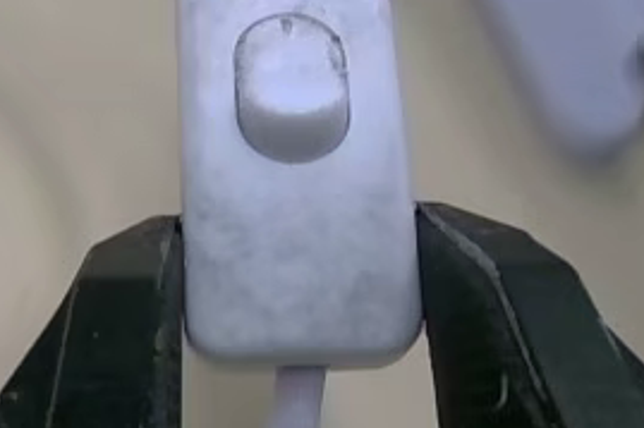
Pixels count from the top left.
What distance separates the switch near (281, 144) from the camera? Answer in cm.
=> 9.3 centimeters.
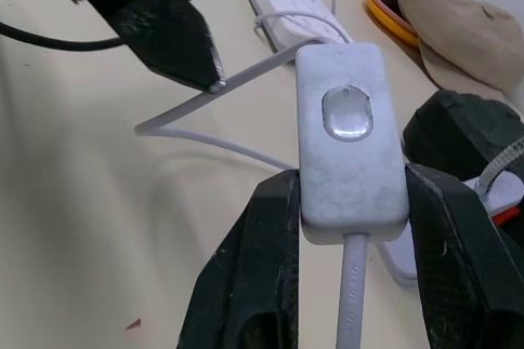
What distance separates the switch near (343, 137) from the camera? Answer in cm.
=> 10.0 centimeters.
